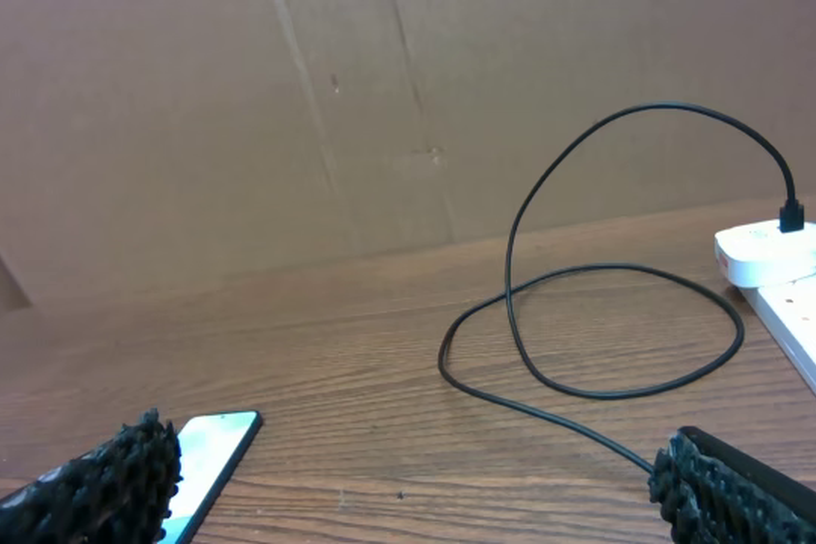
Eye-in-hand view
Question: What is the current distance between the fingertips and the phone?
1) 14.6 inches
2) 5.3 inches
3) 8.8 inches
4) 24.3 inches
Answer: 1

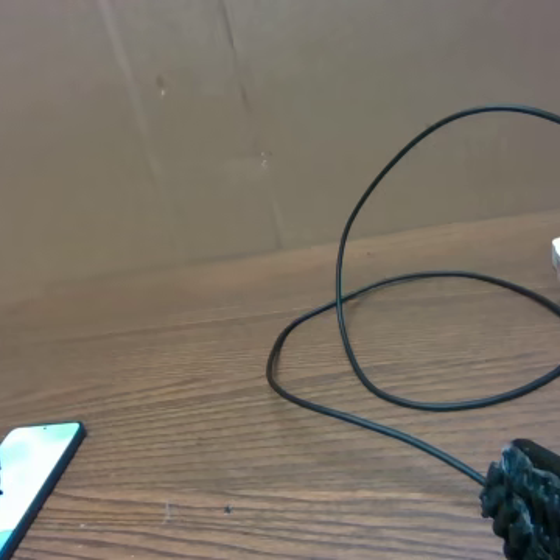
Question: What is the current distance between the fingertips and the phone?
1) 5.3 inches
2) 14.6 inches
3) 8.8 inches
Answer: 2

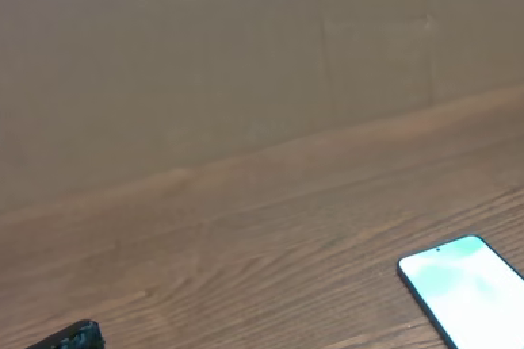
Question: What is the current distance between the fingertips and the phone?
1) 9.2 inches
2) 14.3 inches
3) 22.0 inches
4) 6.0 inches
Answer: 1

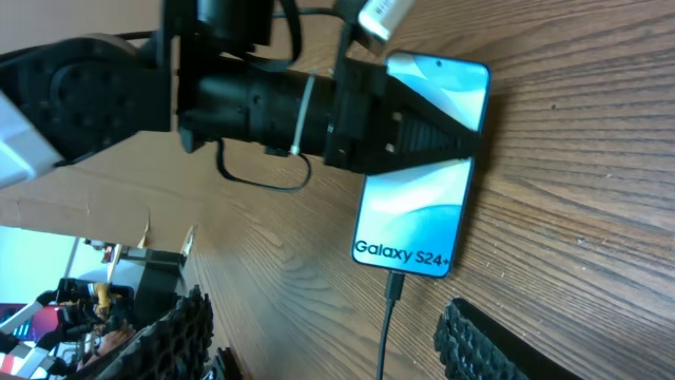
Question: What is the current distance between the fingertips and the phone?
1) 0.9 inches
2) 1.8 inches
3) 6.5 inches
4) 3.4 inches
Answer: 3

